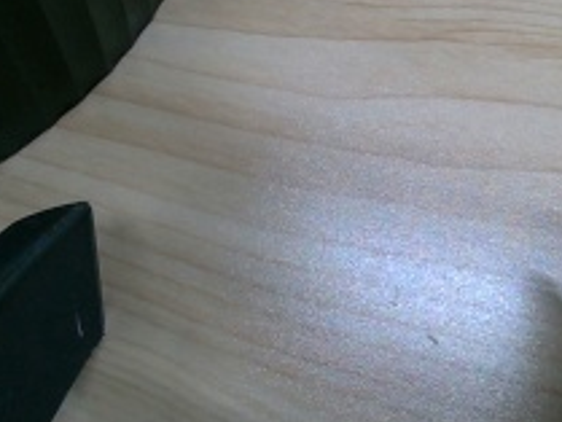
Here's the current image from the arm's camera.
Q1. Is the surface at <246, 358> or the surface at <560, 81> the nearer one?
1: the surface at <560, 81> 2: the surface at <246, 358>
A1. 2

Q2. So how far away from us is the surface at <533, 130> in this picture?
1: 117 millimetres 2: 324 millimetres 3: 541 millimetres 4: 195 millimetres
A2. 1

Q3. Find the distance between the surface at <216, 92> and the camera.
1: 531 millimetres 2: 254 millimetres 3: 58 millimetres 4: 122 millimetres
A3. 4

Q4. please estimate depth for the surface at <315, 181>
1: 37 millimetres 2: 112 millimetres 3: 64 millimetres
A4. 2

